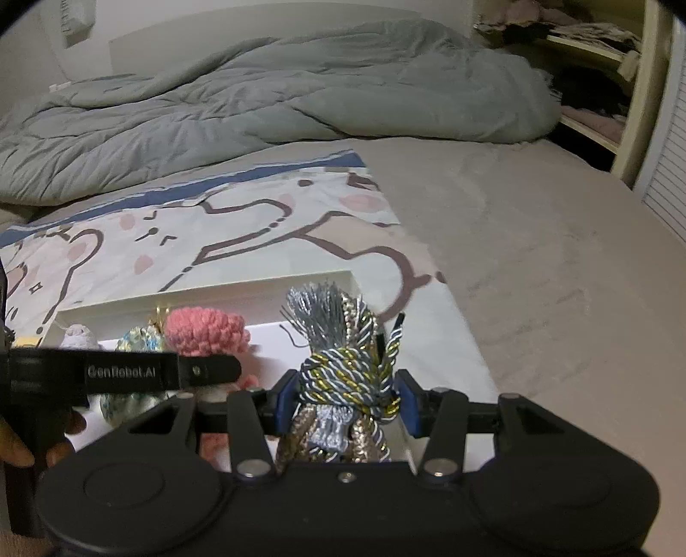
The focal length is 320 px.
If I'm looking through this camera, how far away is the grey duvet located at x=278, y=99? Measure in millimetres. 593 millimetres
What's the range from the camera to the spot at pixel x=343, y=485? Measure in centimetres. 5.2 centimetres
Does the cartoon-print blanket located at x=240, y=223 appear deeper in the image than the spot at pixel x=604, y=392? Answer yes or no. Yes
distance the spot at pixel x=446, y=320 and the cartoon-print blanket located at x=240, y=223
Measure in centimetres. 29.3 centimetres
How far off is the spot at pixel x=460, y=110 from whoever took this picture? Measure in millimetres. 660 millimetres
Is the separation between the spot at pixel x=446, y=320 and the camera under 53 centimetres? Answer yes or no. Yes
